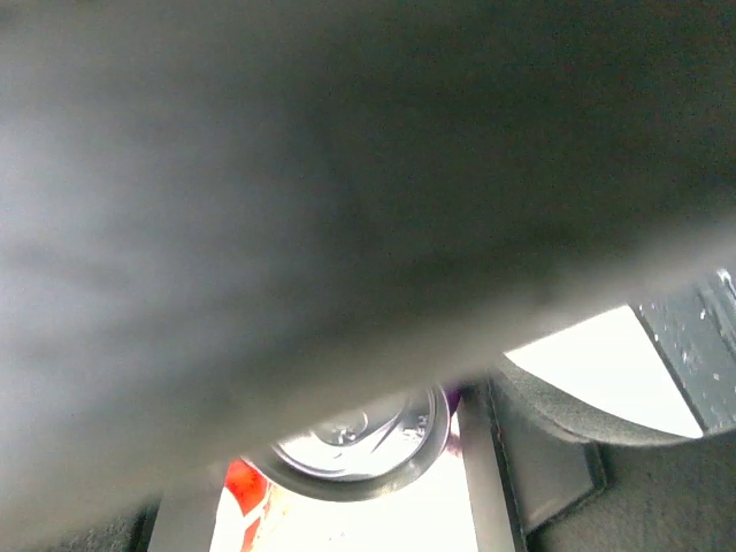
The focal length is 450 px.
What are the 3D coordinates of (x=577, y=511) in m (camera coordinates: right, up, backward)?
(0.028, -0.031, -0.060)

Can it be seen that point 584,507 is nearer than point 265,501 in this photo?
Yes

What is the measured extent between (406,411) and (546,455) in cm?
5.1

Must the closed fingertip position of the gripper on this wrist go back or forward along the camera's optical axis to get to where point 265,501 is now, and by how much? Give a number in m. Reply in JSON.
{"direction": "forward", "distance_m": 0.069}

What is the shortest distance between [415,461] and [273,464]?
3.8cm

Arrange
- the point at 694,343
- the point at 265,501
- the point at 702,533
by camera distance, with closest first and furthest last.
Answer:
the point at 702,533, the point at 265,501, the point at 694,343

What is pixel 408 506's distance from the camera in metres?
0.309

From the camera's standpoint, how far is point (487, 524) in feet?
0.329

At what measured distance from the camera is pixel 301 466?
0.118 metres

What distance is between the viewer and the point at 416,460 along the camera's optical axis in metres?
0.119

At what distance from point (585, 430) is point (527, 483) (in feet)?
0.051

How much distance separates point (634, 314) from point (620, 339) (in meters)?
0.020

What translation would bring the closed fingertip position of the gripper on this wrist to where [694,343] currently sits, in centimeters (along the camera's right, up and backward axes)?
(23.3, -2.5, -16.4)

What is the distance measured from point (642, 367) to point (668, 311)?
4.4cm

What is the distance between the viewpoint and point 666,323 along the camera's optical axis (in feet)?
1.029

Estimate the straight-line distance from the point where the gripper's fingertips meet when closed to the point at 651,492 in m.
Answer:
0.109

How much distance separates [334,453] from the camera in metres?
0.117

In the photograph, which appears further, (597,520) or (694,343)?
(694,343)

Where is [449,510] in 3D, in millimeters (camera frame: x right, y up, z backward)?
(54, -160, -314)

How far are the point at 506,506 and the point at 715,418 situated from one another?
0.318 meters

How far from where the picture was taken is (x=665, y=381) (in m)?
0.313

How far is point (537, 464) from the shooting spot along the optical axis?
0.070m

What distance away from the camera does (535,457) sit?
0.230ft

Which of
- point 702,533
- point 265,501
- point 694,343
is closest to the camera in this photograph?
point 702,533

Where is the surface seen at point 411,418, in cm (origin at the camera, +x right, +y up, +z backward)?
(1.0, -3.4, -11.4)

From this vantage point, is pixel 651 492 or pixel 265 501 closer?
pixel 651 492
